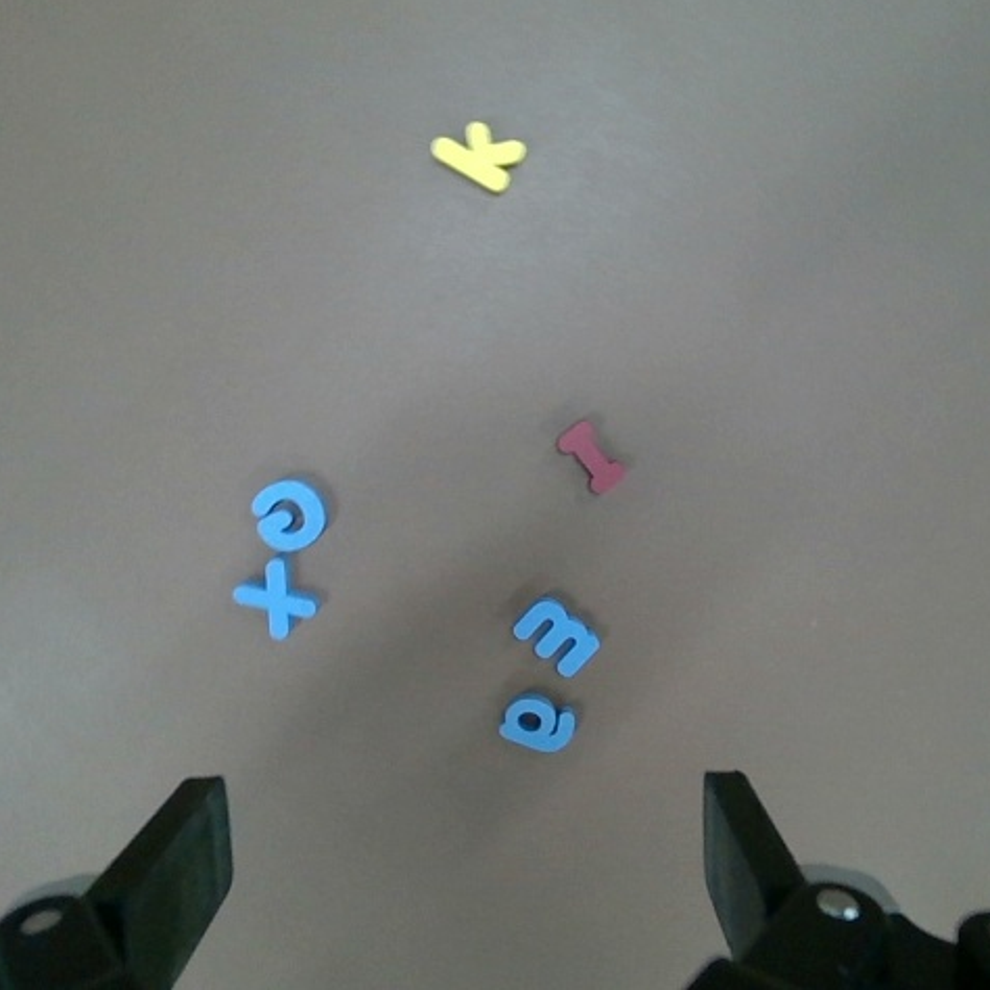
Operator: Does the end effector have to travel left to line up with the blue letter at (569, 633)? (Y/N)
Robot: N
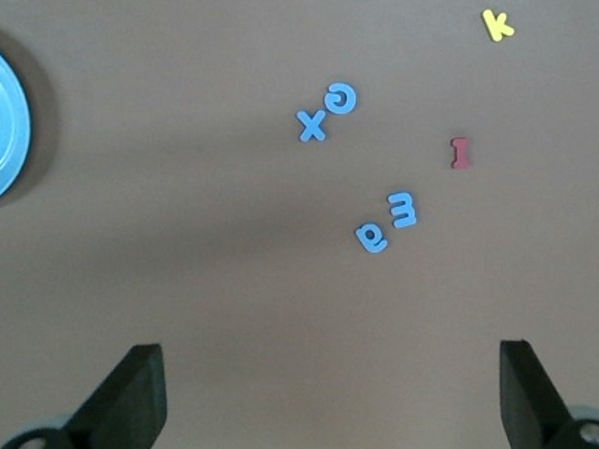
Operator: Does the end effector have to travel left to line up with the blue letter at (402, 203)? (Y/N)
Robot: N
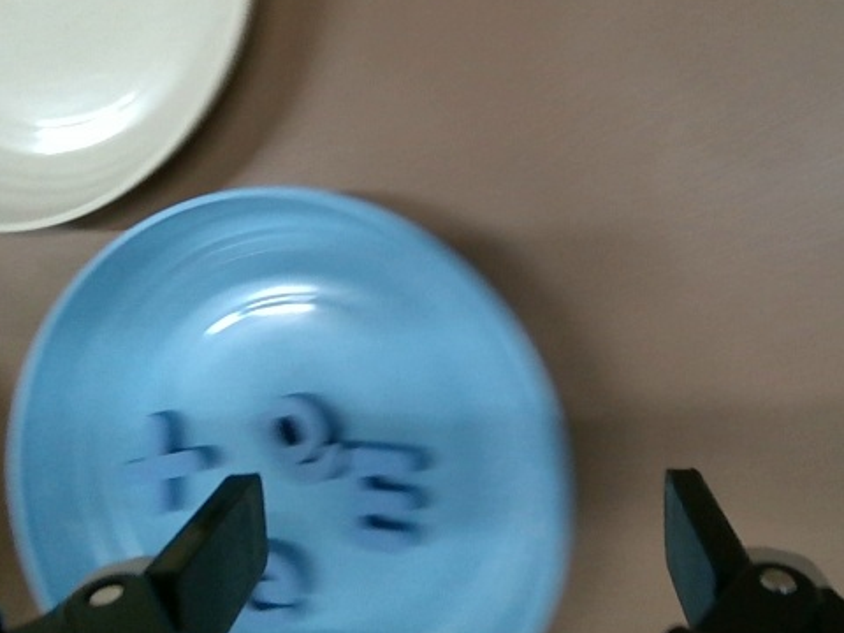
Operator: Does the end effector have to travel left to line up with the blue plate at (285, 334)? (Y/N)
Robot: Y
